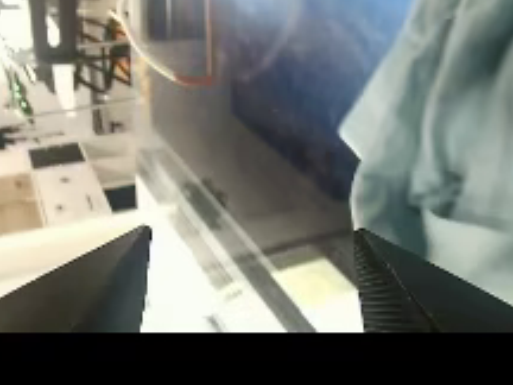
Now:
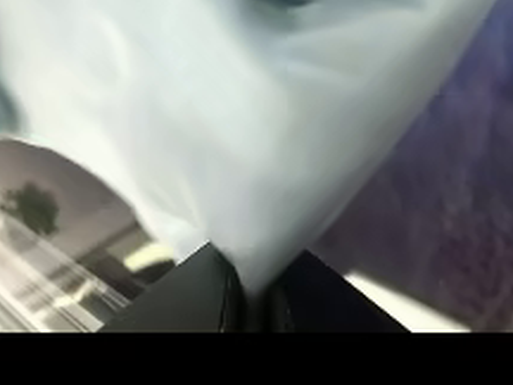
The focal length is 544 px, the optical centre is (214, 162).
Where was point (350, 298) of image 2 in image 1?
on the gripper
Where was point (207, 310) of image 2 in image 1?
on the gripper
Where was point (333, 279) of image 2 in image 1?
on the gripper
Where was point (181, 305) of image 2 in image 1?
on the gripper
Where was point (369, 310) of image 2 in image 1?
on the gripper
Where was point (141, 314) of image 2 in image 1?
on the gripper
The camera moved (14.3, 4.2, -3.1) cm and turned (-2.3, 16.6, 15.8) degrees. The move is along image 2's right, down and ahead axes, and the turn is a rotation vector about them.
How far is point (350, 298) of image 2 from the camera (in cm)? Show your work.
In image 1: it moves with the camera, so can't triangulate
Depth by eye: about 11.3 cm
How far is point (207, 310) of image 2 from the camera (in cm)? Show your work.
In image 1: it moves with the camera, so can't triangulate
Depth by eye: about 10.9 cm
